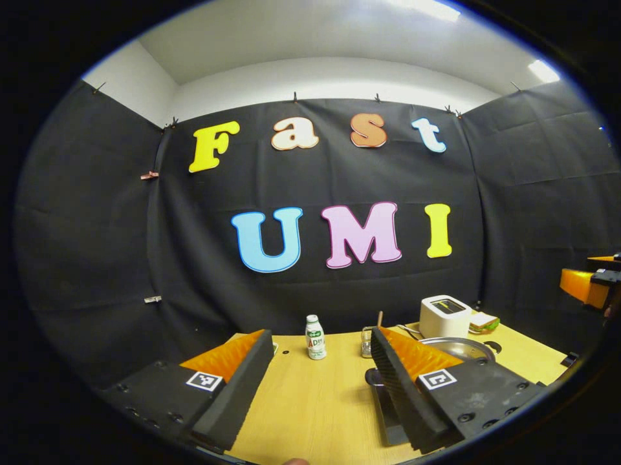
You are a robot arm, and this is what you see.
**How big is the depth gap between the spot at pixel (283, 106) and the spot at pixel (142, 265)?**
0.140m

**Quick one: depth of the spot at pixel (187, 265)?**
0.898m

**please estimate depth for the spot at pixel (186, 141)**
1.007m

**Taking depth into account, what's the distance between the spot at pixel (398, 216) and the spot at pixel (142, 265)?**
1.367m

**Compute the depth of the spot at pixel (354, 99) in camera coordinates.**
0.948m

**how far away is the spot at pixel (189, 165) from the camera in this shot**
0.978m

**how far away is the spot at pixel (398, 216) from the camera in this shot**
0.905m

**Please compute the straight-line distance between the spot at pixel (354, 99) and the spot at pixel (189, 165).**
1.039m

